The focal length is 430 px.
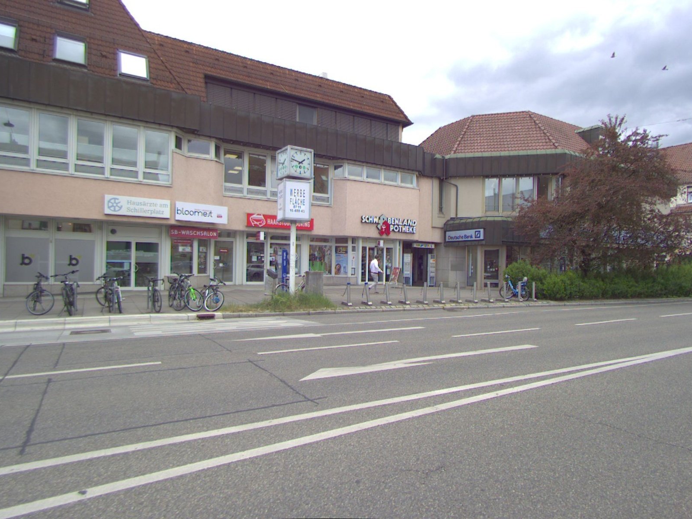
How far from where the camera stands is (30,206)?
15.7m

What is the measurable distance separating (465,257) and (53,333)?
75.5 feet

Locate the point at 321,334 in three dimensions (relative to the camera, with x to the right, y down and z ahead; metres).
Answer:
(-0.50, 1.48, 8.67)

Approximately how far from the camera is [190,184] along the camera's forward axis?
19.3 metres

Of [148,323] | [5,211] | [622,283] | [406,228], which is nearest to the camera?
[148,323]

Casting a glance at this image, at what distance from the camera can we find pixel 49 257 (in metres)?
16.9

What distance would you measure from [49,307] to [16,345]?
6238mm

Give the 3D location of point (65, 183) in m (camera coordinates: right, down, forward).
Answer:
(-10.92, -2.85, 16.25)

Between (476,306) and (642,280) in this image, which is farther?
(642,280)

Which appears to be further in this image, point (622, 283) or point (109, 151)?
point (622, 283)

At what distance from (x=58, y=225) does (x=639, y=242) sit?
28.1 metres

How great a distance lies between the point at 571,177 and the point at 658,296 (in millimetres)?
7120

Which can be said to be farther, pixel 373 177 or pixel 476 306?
pixel 373 177

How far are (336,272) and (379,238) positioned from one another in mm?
3204

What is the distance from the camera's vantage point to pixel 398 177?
2595 cm

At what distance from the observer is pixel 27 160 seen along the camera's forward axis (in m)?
15.7

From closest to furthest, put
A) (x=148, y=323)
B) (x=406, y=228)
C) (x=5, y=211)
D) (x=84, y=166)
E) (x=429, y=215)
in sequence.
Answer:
(x=148, y=323)
(x=5, y=211)
(x=84, y=166)
(x=406, y=228)
(x=429, y=215)

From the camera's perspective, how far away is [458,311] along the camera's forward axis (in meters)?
14.1

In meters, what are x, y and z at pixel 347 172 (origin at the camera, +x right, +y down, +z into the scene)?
(0.05, -5.26, 27.00)

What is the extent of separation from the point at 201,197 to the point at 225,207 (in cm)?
114

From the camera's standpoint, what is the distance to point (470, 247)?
2804 cm

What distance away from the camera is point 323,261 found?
2549 centimetres

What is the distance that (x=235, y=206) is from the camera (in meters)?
21.0
